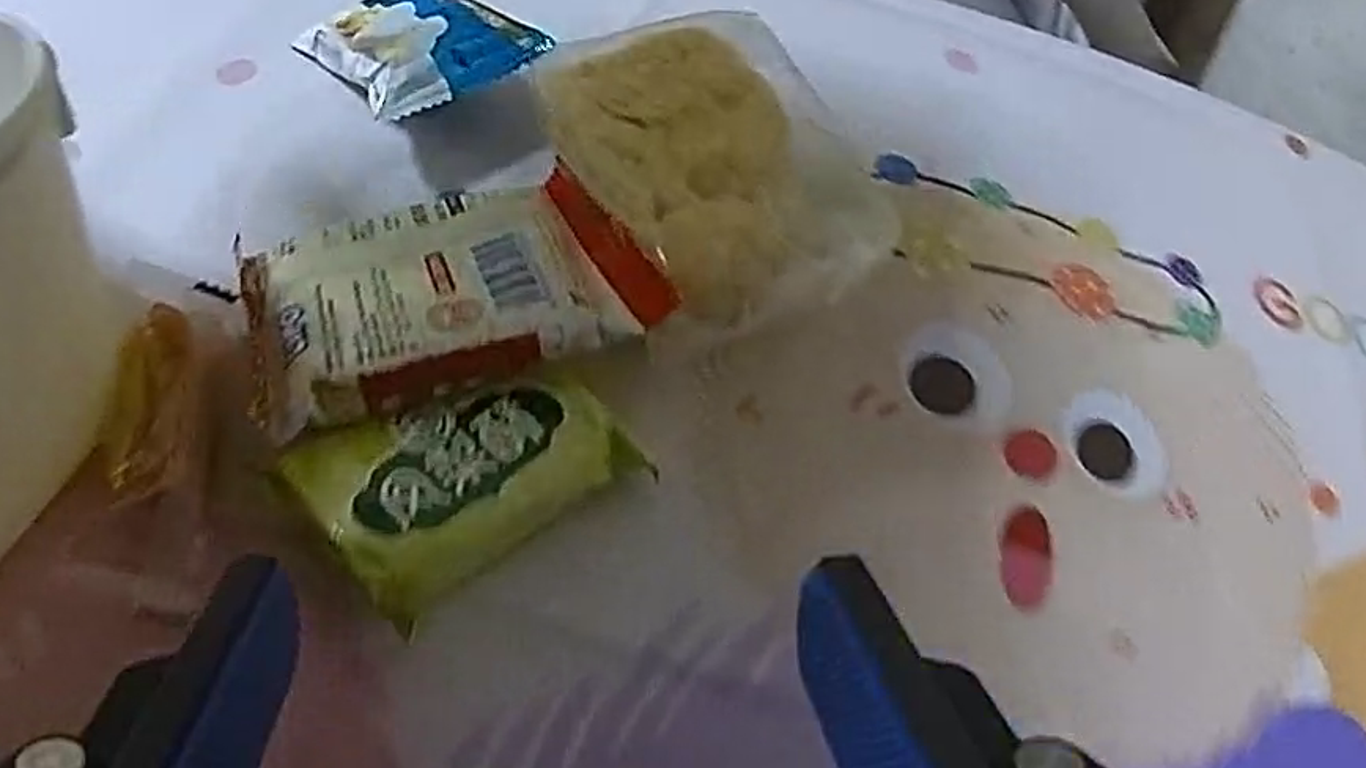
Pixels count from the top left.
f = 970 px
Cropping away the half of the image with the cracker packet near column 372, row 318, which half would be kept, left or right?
Right
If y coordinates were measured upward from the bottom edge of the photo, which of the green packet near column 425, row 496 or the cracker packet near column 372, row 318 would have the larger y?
The cracker packet
